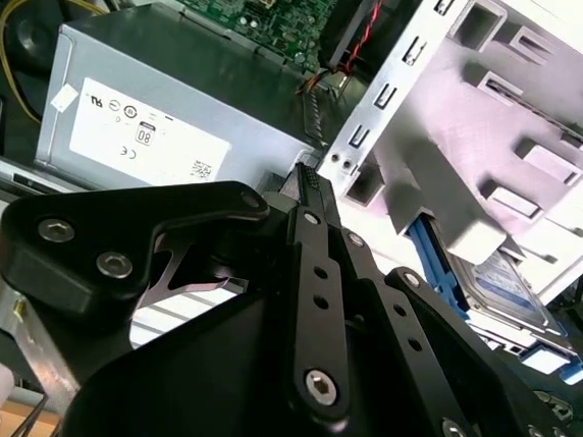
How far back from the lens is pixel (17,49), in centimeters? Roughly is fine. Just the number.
32
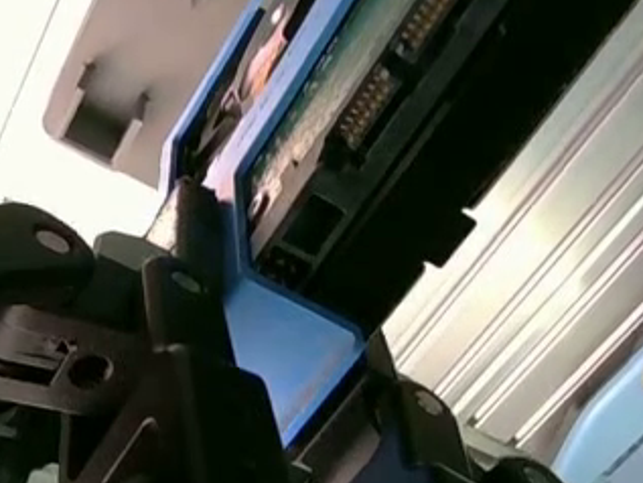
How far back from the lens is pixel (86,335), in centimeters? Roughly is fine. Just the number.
11
